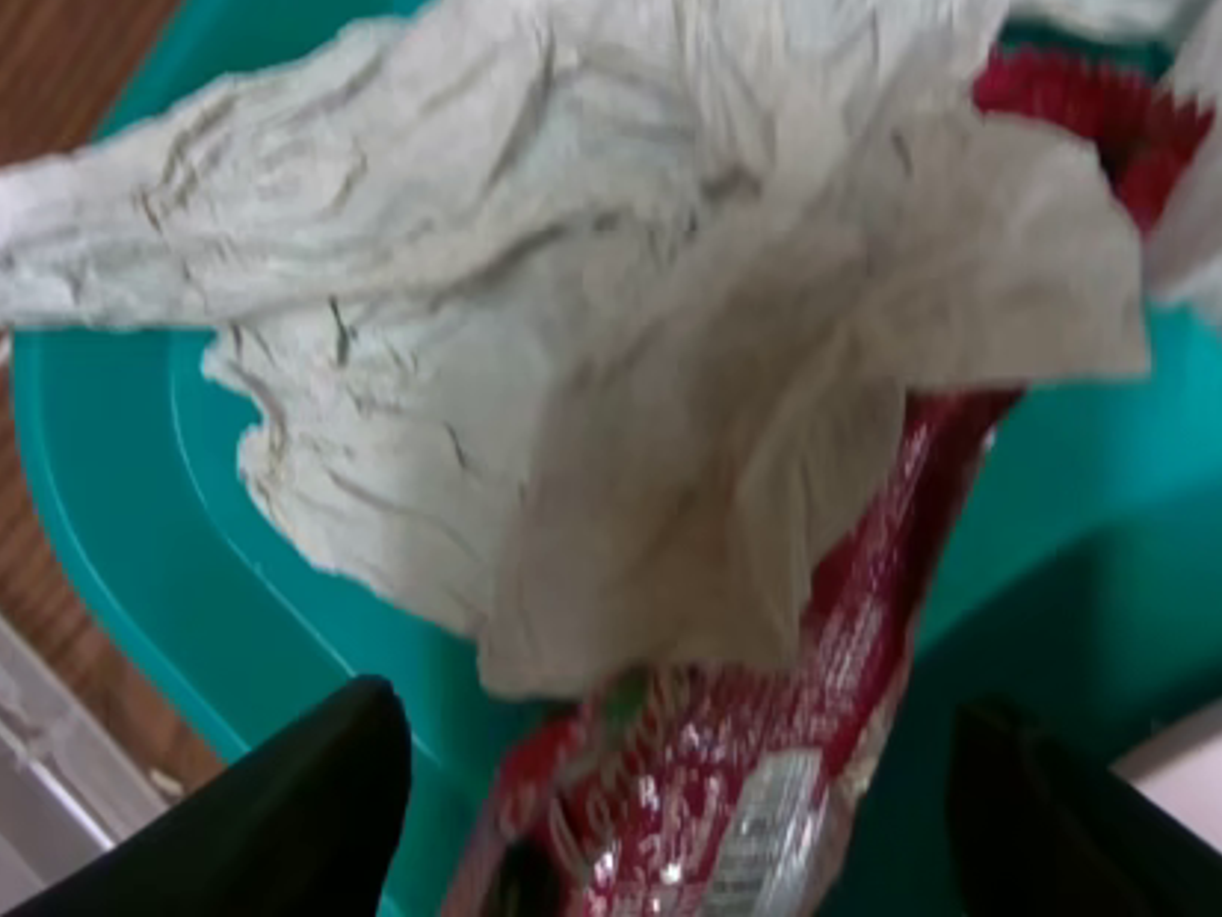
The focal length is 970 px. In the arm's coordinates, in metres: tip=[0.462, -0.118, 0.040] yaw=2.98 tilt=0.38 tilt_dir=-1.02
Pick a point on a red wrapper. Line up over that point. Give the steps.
Red wrapper: pixel (673, 800)
Going straight down, the gripper lands at: (669, 727)
Offset right in the picture: about 0.002 m
Offset up in the picture: about -0.004 m
Picture right, in the arm's axes = (cos(yaw), sin(yaw)) = (cos(2.98), sin(2.98)) = (-0.987, 0.161)
Picture up, in the arm's axes = (-sin(yaw), cos(yaw)) = (-0.161, -0.987)
Move = offset right * picture right + offset up * picture up = 0.002 * (-0.987, 0.161) + (-0.004) * (-0.161, -0.987) = (-0.001, 0.004) m
New position = tip + move = (0.462, -0.118) + (-0.001, 0.004) = (0.461, -0.114) m
Distance to move = sqrt((-0.001)^2 + 0.004^2) = 0.004 m
Lined up already (within 0.02 m)? 0.004 < 0.02, so yes
